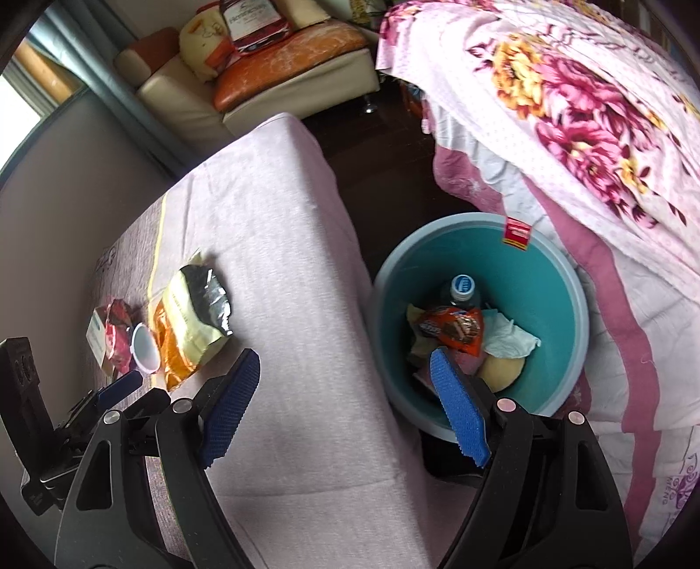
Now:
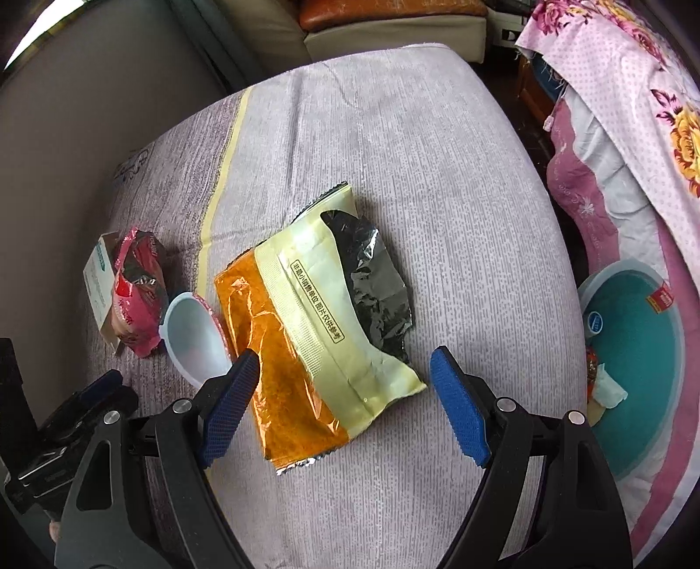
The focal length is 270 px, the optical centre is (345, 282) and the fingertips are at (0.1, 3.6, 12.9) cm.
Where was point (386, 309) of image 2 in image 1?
[216, 308]
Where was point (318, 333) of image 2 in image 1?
[184, 329]
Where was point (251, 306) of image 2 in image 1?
[165, 323]
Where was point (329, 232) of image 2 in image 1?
[184, 277]
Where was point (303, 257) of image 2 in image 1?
[176, 293]
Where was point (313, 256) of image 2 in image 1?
[179, 291]
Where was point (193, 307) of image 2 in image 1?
[145, 332]
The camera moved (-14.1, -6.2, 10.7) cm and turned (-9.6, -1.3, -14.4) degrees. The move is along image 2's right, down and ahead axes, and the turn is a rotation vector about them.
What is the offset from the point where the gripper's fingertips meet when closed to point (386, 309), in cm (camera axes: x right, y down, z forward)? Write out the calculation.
Same point in image 1: (216, 308)
Lens distortion: too large to triangulate
Depth by eye ≈ 13.3 cm
Right of the camera = (x − centre x) × depth / focal length = (386 − 345) × 13.3 / 270 = 2.0 cm
Down from the camera = (y − centre y) × depth / focal length = (309 − 282) × 13.3 / 270 = 1.3 cm
Offset = (right, down, depth) − fingertips = (2.0, 1.3, 13.3) − (0.1, 3.6, 12.9) = (1.9, -2.3, 0.4) cm
Between the fingers? no
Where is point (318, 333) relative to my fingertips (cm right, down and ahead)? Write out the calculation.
Same point in image 1: (184, 329)
Lens distortion: too large to triangulate
Depth by eye ≈ 11.8 cm
Right of the camera = (x − centre x) × depth / focal length = (318 − 345) × 11.8 / 270 = -1.2 cm
Down from the camera = (y − centre y) × depth / focal length = (333 − 282) × 11.8 / 270 = 2.2 cm
Offset = (right, down, depth) − fingertips = (-1.2, 2.2, 11.8) − (0.1, 3.6, 12.9) = (-1.3, -1.4, -1.1) cm
Between the fingers? maybe
